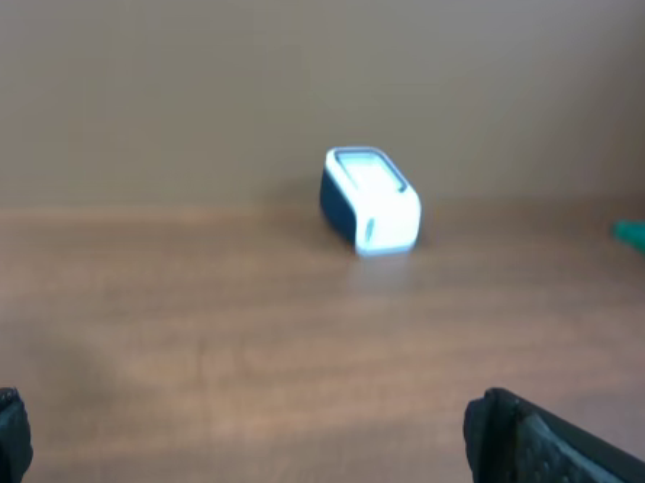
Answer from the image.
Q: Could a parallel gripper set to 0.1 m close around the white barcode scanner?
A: no
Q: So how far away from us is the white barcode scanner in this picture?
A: 0.532 m
